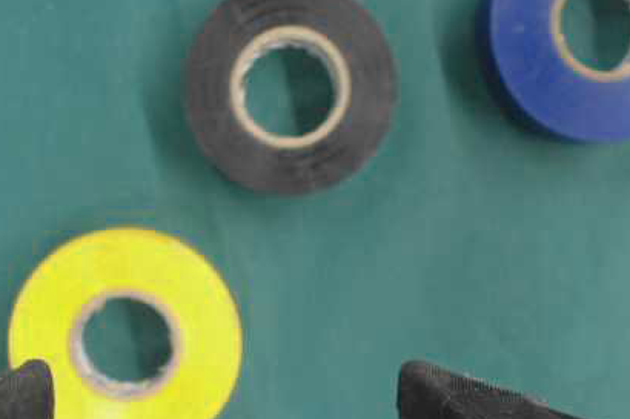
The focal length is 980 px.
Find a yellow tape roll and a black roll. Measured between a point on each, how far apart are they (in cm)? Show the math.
Yellow tape roll: at (108, 418), depth ≈ 31.8 cm
Black roll: at (265, 19), depth ≈ 30.4 cm
Difference in the image plane ≈ 13.5 cm
Depth difference = 31.8 − 30.4 = 1.4 cm
Distance = √(difference in the image plane² + depth difference²) = √(13.5² + 1.4²) = 13.6 cm
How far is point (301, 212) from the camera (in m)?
0.330
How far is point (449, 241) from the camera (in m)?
0.333
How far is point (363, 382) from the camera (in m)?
0.339
